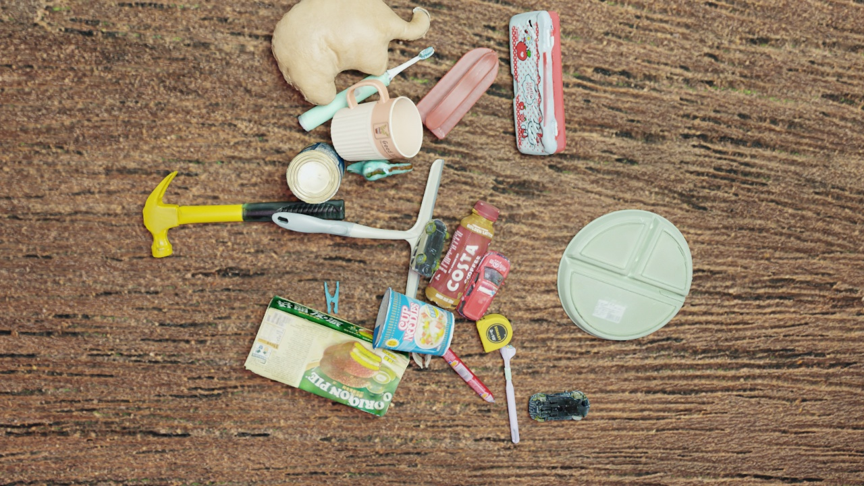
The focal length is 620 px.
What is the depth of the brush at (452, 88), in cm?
90.1
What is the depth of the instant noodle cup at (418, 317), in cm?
96.2
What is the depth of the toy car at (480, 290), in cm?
99.8
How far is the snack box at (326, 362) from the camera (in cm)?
99.9
